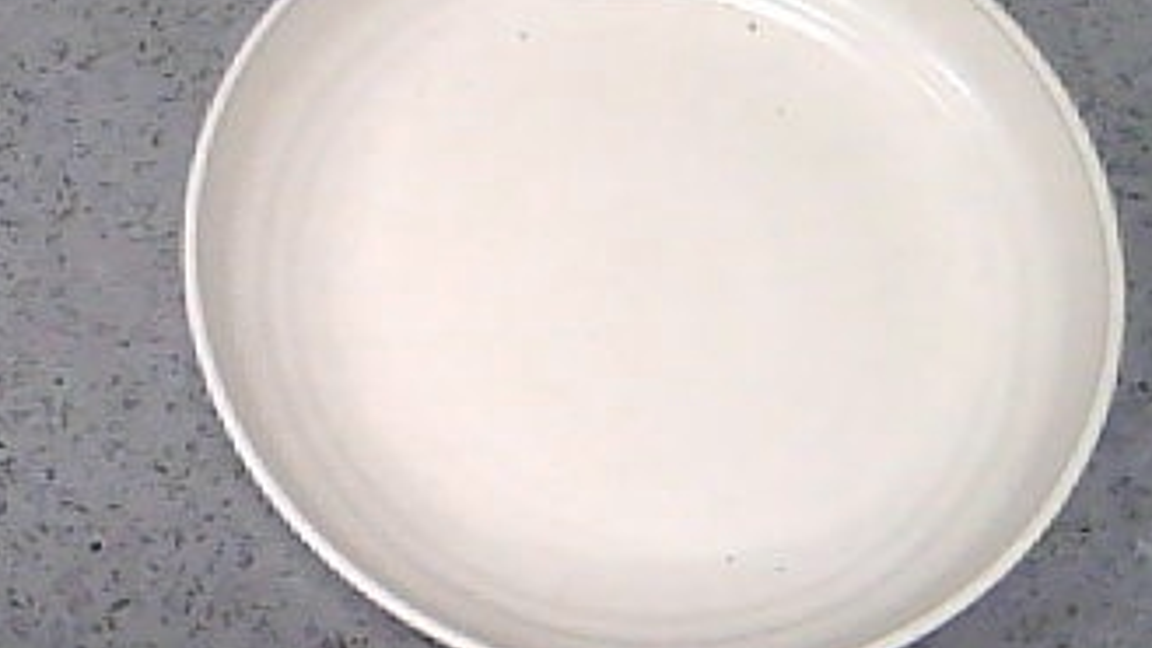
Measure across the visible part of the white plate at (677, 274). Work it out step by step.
Real size: about 19.5 cm
Edge pixels: (187, 274), (1122, 274)
Size in pixels = 1122 - 187 = 935 px
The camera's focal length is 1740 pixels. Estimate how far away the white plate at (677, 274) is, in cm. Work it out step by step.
Distance from the camera = focal length * real size / size in pixels = 1740 * 19.5 / 935 = 36.3 cm
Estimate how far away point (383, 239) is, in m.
0.377
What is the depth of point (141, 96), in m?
0.401
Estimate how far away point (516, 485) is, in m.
0.357
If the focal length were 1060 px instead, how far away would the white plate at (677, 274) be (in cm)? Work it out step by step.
Distance from the camera = focal length * real size / size in pixels = 1060 * 19.5 / 935 = 22.1 cm
